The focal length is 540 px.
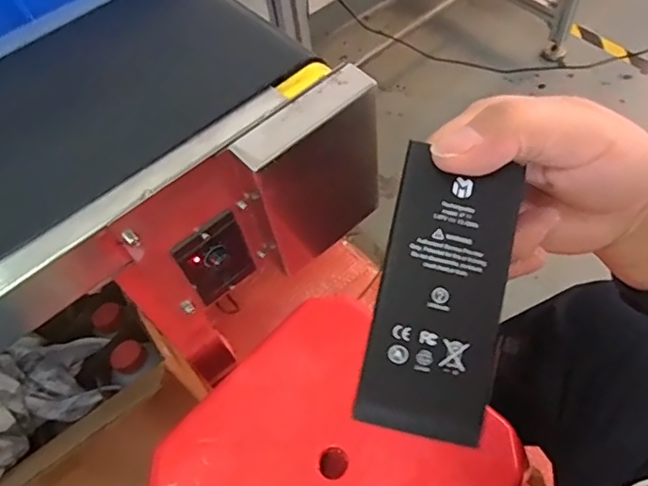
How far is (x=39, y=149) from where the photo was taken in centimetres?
50.8

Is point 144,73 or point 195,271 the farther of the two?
point 144,73

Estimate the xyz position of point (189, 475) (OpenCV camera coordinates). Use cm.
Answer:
(-13.5, 23.5, 55.4)

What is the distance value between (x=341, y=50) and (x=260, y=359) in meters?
1.19

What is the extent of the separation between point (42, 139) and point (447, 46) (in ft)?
4.46

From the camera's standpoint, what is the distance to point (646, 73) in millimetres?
1444

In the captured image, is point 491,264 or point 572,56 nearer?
point 491,264

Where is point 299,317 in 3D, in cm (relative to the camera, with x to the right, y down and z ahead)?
(-2.8, 8.6, 62.3)

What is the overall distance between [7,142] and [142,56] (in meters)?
0.15

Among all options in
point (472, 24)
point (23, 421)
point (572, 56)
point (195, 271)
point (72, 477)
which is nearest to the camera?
point (195, 271)

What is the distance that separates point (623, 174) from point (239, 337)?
3.185 feet

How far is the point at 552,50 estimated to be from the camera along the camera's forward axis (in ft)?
5.06

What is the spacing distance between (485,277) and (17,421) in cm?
76.5

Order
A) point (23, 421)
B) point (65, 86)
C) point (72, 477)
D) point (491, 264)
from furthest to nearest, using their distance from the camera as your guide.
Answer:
point (72, 477) > point (23, 421) > point (65, 86) > point (491, 264)

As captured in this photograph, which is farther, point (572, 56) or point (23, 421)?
point (572, 56)

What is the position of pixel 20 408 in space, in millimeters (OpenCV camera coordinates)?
(-411, 224, 755)

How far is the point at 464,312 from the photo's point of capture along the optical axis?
18.3cm

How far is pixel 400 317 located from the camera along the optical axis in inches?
7.24

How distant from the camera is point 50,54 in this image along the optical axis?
50.7cm

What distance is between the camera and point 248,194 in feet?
1.49

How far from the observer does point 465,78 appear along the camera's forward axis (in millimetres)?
1547

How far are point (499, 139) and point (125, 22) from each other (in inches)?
18.05

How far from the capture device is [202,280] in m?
0.48
